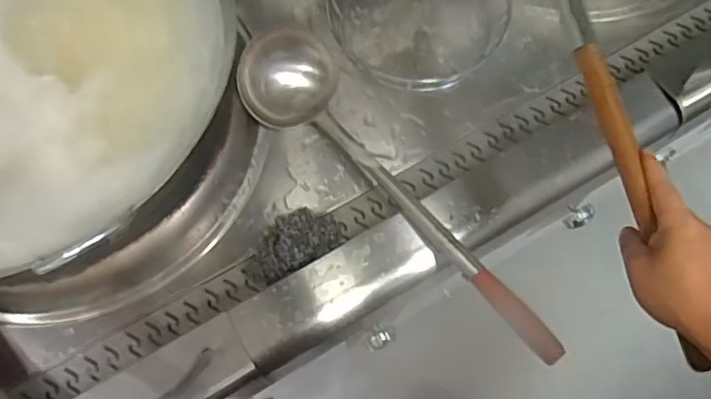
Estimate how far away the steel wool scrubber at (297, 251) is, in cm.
72.9
